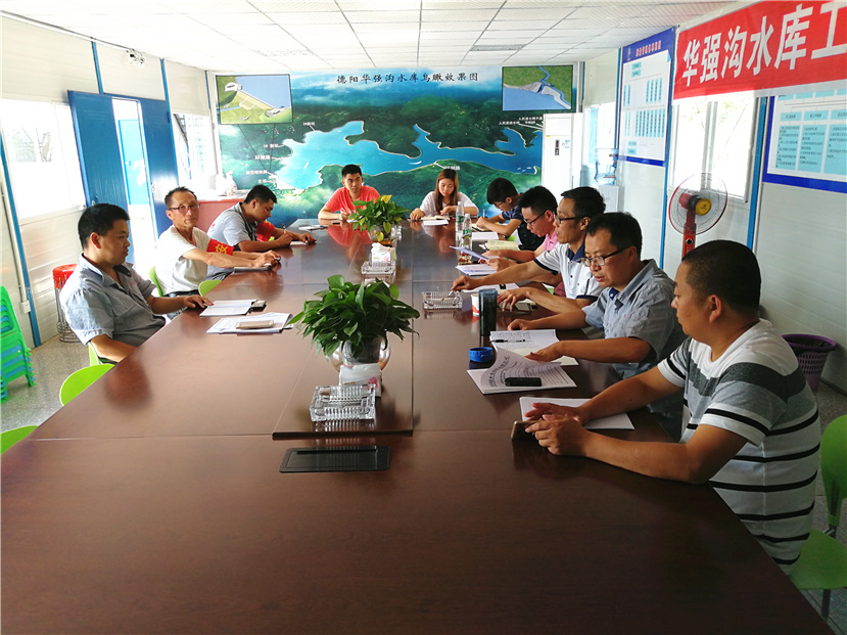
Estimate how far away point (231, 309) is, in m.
3.11
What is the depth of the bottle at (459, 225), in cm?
470.0
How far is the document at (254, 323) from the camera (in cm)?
285.1
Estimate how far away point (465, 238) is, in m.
4.52
